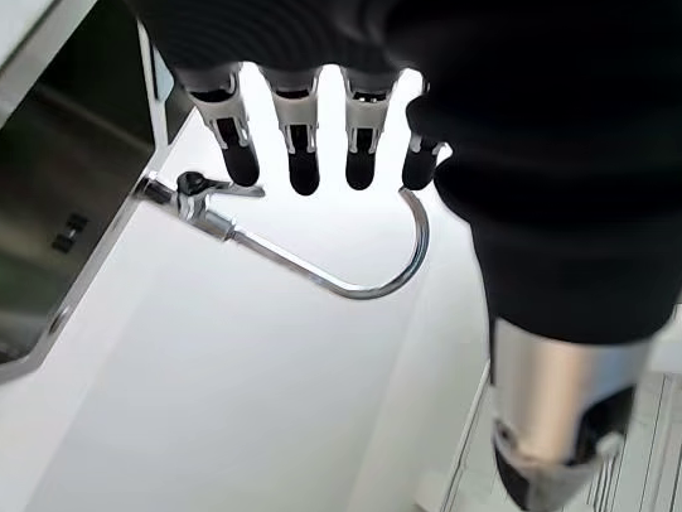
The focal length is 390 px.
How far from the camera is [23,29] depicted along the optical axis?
16.3cm

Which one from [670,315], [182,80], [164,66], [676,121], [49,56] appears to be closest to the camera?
[676,121]

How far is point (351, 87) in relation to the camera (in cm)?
12.5

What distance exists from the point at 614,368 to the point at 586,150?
0.150 feet

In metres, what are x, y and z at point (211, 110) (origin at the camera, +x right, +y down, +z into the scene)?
(-0.044, -0.050, 0.139)

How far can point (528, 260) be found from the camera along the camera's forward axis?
6.2 centimetres

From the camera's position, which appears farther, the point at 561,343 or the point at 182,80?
the point at 182,80

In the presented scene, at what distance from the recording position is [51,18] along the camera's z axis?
0.173 meters

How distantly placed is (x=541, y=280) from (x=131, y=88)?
45.5 cm

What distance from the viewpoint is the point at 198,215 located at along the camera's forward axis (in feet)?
1.748

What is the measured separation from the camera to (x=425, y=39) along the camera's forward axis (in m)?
0.055

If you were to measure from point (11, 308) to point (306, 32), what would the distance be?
1.548 feet

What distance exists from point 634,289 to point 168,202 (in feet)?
1.719

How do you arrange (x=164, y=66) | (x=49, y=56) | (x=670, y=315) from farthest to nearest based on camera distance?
1. (x=164, y=66)
2. (x=49, y=56)
3. (x=670, y=315)

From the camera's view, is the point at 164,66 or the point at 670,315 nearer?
the point at 670,315

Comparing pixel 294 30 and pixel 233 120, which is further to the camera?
pixel 233 120

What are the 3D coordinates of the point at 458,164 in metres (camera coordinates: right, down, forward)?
(0.019, -0.015, 0.064)

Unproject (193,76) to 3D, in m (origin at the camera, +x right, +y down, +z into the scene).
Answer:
(-0.038, -0.046, 0.105)

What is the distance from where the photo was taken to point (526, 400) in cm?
8.1

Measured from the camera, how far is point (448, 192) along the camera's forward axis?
0.066 m

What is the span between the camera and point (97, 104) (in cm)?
44.8

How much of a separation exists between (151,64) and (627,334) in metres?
0.421
